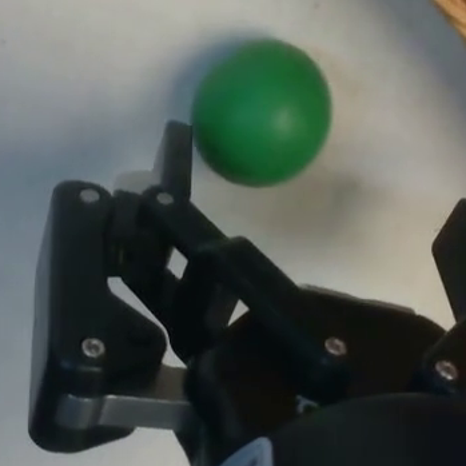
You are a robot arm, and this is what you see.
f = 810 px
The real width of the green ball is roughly 0.04 metres.
